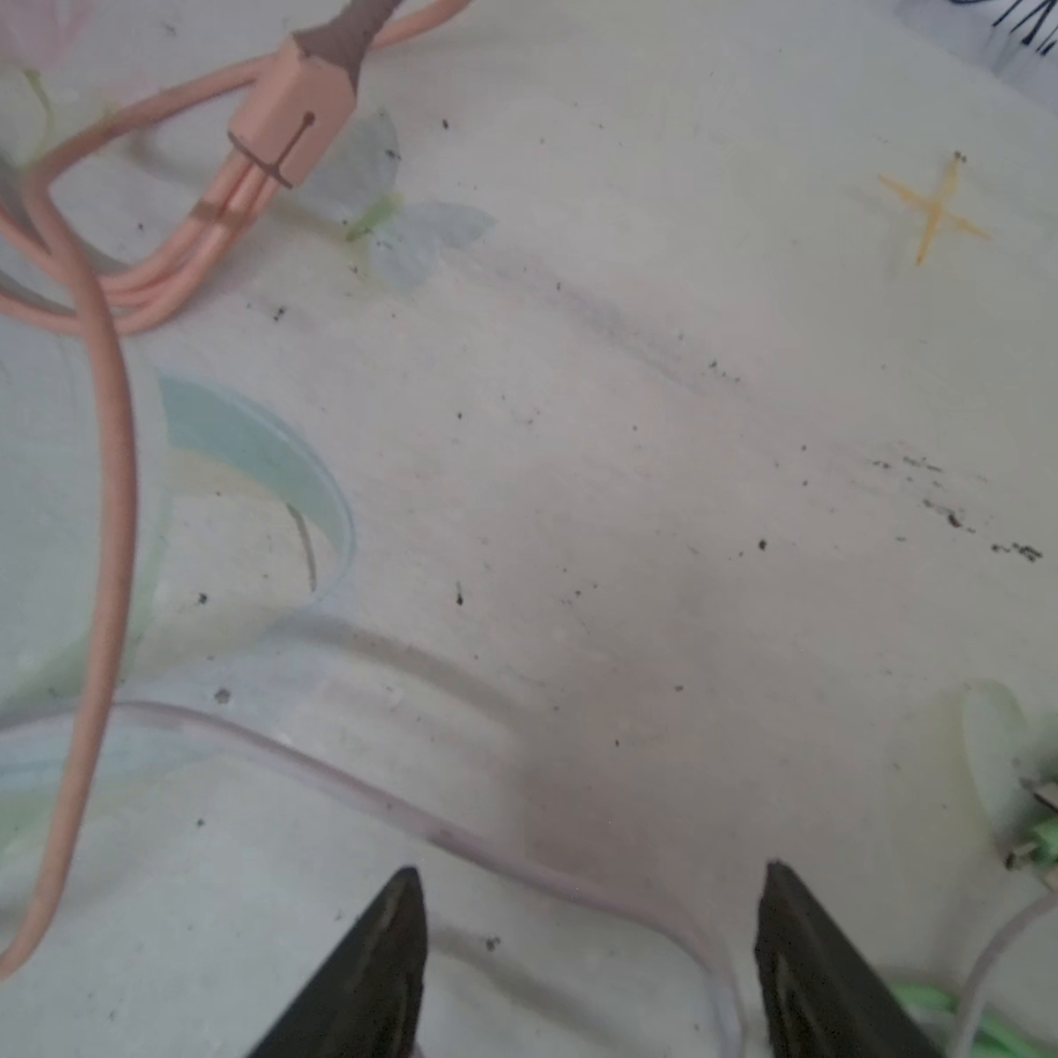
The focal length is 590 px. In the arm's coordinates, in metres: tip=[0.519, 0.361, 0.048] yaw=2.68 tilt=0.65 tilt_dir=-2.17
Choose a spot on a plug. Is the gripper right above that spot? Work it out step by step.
Plug: at (301, 100)
Spot straight below the gripper: (569, 842)
Gap right in the picture ≈ -0.055 m
Gap up in the picture ≈ 0.132 m
Picture right, in the arm's axes = (cos(yaw), sin(yaw)) = (cos(2.68), sin(2.68)) = (-0.895, 0.445)
Picture up, in the arm's axes = (-sin(yaw), cos(yaw)) = (-0.445, -0.895)
Move = gap right · picture right + gap up · picture up = -0.055 · (-0.895, 0.445) + 0.132 · (-0.445, -0.895) = (-0.010, -0.143) m
Target = tip + move = (0.519, 0.361) + (-0.010, -0.143) = (0.509, 0.218) m
Length of the move = √((-0.010)² + (-0.143)²) = 0.143 m
Lined up (within 0.02 m)? 0.143 ≥ 0.02, so no
